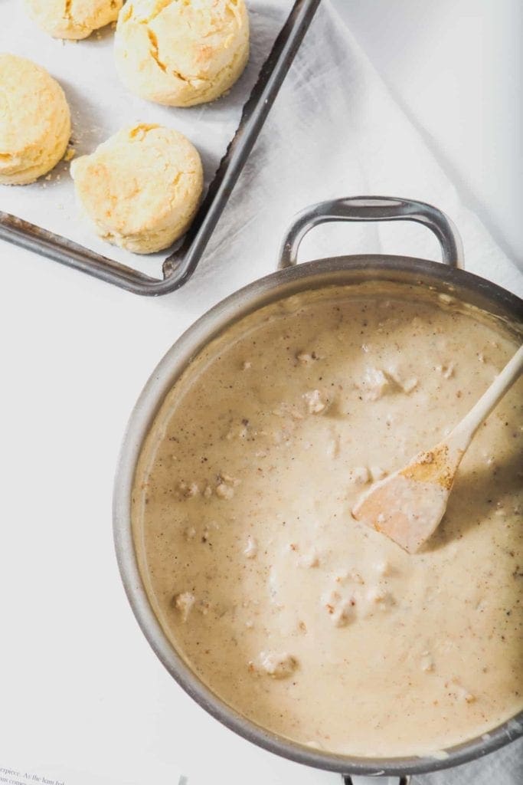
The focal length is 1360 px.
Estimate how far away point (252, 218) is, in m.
0.806
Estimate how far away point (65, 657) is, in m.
0.797
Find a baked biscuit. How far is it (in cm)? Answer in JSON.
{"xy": [139, 188], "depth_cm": 77.7}
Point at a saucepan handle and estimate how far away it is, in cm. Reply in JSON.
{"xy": [372, 214], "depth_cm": 73.0}
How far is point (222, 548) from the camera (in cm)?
74.5
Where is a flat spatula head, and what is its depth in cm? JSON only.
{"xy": [411, 498], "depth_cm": 73.0}
